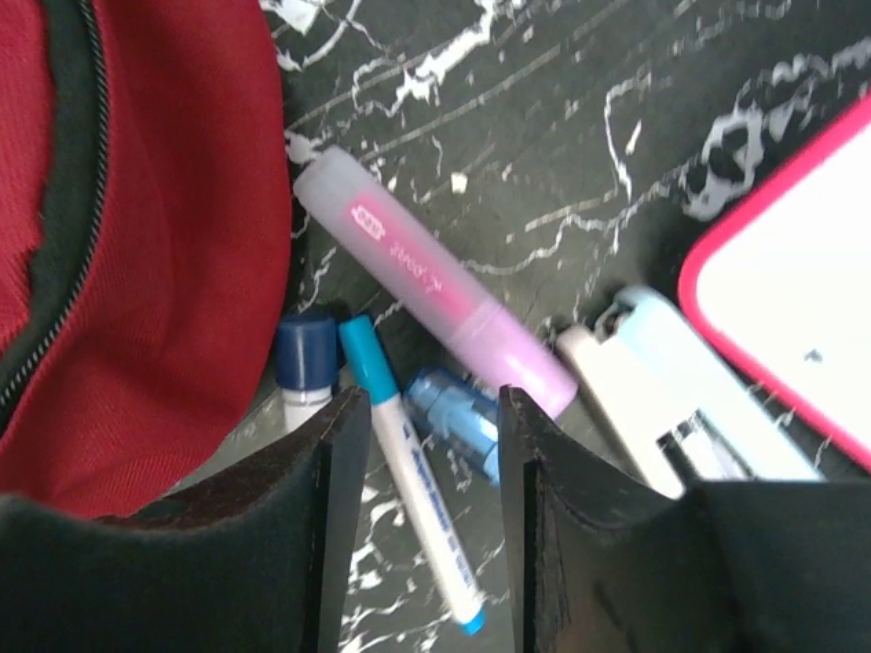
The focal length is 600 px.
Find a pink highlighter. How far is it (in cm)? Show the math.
Pixel: (429, 276)
Opposite edges: (310, 165), (561, 412)
Size in pixels = sqrt((561 - 310)**2 + (412 - 165)**2) = 352 px
True size ~ 11.8 cm
Distance = focal length * true size / size in pixels = 600 * 11.8 / 352 = 20.1 cm
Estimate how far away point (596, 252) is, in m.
0.217
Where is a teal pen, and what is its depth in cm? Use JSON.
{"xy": [407, 467], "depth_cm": 21.2}
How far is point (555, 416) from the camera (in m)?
0.206
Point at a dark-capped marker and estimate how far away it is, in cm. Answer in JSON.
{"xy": [307, 357], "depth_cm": 19.5}
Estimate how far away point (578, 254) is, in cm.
21.6
